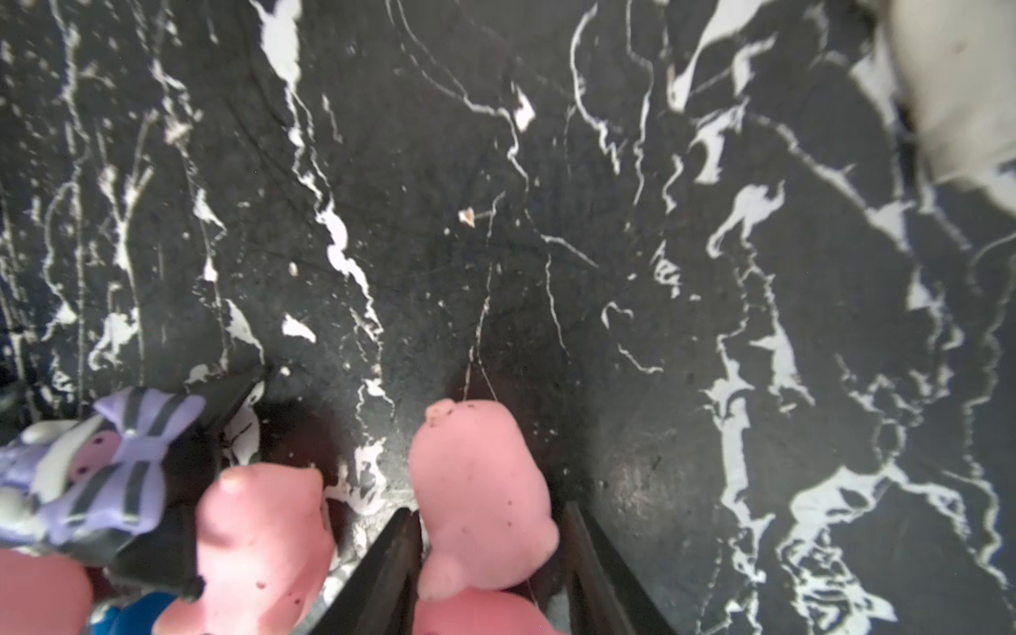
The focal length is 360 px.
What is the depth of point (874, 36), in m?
0.090
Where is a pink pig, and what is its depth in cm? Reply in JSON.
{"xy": [474, 472], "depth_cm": 8.3}
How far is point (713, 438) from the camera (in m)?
0.100
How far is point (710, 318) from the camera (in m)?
0.098
